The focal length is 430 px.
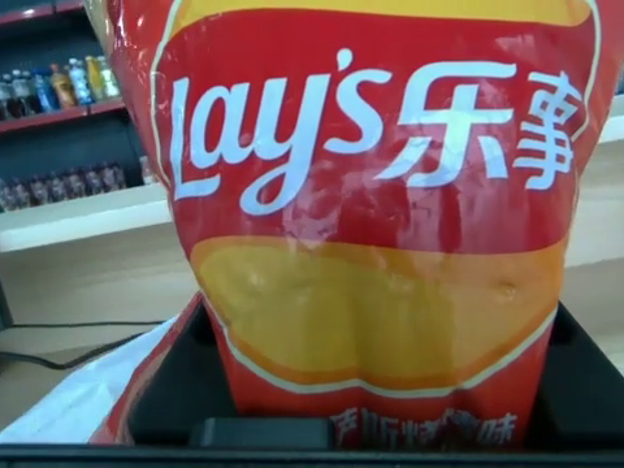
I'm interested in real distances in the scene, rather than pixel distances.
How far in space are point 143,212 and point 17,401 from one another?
0.26 metres

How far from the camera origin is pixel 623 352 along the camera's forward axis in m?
0.31

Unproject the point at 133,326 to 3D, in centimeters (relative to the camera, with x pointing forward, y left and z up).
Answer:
(47.6, 19.5, -10.2)

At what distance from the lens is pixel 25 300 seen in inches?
18.45

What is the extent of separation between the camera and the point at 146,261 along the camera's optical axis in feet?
1.47

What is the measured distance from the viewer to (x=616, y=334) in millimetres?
330

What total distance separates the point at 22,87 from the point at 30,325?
1.47 meters

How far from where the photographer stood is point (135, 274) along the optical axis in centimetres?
45.4

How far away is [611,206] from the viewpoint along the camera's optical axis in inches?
16.16

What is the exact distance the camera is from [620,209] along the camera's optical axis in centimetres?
41.1

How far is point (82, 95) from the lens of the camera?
5.337 ft

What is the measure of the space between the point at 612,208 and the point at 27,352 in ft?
2.14

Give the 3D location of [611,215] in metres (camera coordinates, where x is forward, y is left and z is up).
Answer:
(0.413, -0.307, 0.019)

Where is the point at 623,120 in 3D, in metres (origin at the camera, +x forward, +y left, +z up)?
(0.313, -0.242, 0.089)

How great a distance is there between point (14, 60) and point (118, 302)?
5.306 ft

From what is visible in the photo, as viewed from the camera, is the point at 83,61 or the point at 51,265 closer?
the point at 51,265

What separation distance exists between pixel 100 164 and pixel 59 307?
133.3 centimetres

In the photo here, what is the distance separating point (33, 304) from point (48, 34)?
59.49 inches

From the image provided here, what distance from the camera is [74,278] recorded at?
1.494ft
